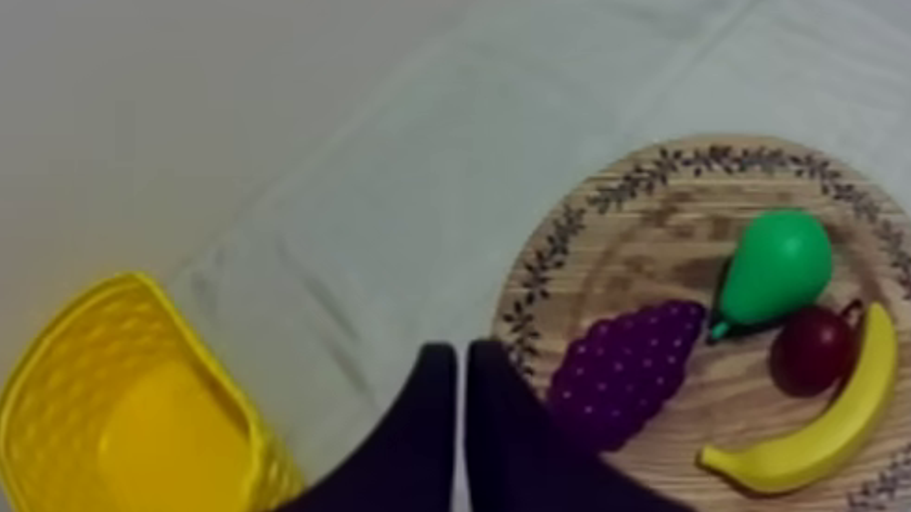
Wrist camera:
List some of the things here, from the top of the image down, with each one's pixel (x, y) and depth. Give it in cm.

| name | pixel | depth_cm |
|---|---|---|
| green pear | [782, 262] | 41.0 |
| dark red fruit | [815, 349] | 39.3 |
| purple grape bunch | [609, 383] | 41.2 |
| yellow banana | [795, 460] | 37.1 |

